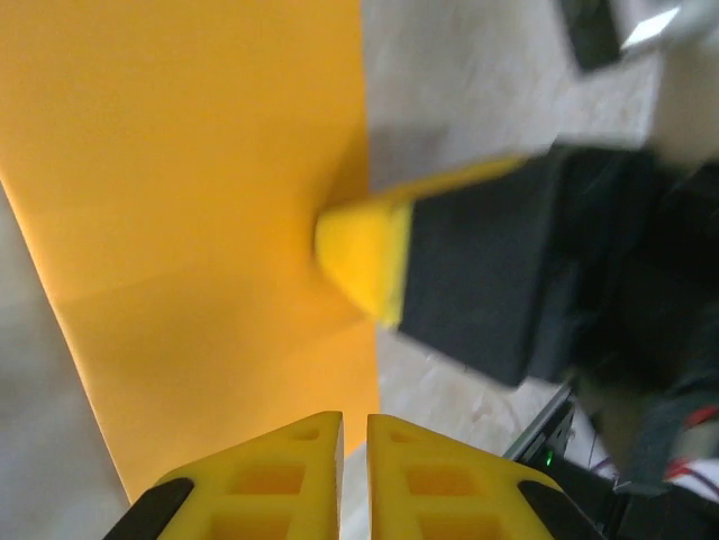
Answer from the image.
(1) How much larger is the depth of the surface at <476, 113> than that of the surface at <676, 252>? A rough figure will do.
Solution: 95 mm.
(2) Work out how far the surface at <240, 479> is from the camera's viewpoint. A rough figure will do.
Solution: 70 mm.
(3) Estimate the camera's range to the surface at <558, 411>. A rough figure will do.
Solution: 432 mm.
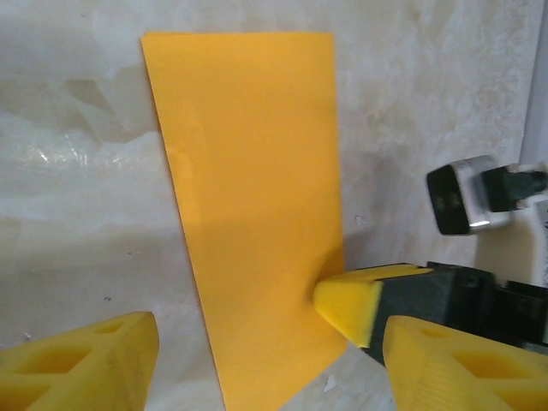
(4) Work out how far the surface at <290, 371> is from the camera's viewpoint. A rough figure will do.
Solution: 200 mm.
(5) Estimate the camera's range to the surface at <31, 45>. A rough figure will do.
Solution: 95 mm.
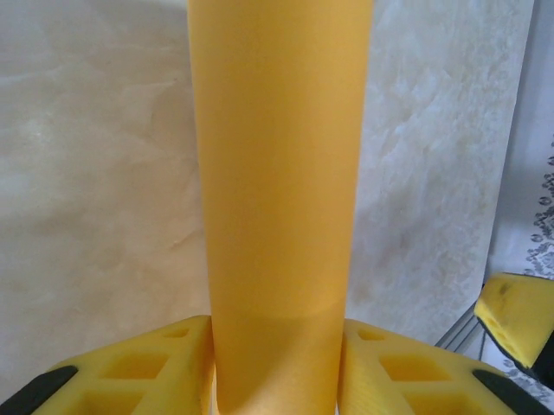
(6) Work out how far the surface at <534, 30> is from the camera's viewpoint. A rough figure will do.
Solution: 440 mm.
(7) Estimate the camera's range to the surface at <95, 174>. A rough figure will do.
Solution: 122 mm.
